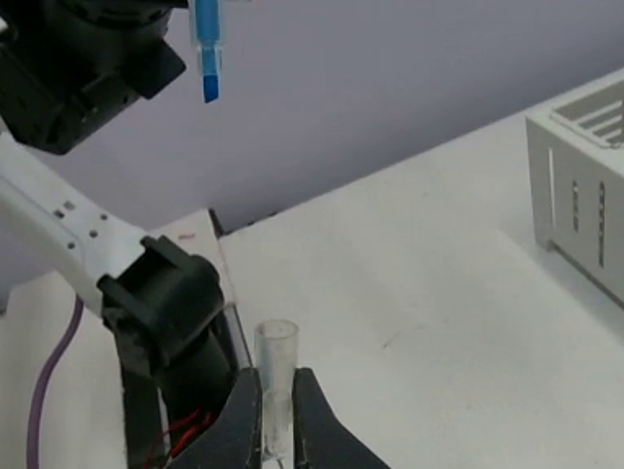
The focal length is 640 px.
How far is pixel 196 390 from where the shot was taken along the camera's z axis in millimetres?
515

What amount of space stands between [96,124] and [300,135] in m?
0.46

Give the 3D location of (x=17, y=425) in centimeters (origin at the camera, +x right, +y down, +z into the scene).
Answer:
(-28.3, 18.3, 58.7)

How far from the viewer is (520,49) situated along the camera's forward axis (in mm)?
798

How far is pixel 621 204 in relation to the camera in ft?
1.45

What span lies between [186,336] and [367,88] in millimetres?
416

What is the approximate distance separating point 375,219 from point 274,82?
0.19 m

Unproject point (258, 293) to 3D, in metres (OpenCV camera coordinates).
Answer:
(-0.055, 0.061, 0.650)

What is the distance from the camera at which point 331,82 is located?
0.75 m

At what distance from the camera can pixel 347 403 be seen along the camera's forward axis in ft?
1.66

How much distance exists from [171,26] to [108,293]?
33.2cm

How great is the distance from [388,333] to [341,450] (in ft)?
1.55

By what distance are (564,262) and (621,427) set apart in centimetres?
17.1

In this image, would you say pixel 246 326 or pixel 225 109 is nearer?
pixel 246 326

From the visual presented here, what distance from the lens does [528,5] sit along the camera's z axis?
30.45 inches

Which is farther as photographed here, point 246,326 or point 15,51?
point 246,326

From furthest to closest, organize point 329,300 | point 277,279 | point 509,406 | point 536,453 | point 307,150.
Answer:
point 307,150, point 277,279, point 329,300, point 509,406, point 536,453

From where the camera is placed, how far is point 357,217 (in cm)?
70.8

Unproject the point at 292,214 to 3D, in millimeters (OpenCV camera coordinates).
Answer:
(-23, -23, 753)

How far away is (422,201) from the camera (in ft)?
2.28

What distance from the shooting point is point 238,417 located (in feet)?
0.35

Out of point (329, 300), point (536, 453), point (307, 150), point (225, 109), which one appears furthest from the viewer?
point (307, 150)

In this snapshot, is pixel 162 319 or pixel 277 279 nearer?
pixel 162 319
